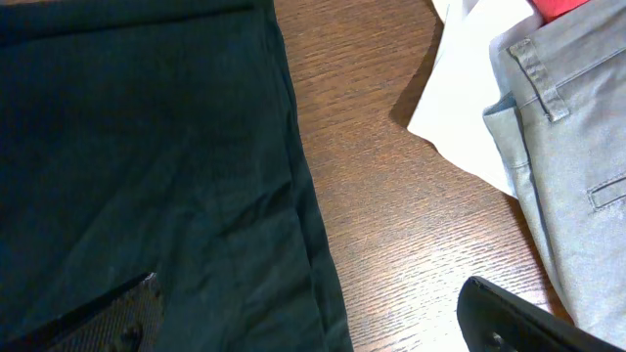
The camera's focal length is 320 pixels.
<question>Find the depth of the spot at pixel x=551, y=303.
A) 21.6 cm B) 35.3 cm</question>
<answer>A</answer>
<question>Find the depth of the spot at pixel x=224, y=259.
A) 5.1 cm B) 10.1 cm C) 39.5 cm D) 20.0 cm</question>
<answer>D</answer>
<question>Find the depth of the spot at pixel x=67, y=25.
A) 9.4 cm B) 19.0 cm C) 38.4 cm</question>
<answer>B</answer>
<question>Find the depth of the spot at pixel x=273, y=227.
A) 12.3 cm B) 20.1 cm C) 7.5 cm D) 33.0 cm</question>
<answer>B</answer>
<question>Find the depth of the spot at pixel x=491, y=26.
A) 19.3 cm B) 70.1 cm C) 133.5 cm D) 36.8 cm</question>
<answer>A</answer>
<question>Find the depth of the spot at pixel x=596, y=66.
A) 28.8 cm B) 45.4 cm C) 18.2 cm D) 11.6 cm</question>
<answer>C</answer>
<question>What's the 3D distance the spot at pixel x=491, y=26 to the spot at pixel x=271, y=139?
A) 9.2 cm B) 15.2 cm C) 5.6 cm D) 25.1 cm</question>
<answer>B</answer>
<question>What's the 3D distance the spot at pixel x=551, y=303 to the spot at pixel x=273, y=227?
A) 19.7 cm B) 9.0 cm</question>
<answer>A</answer>
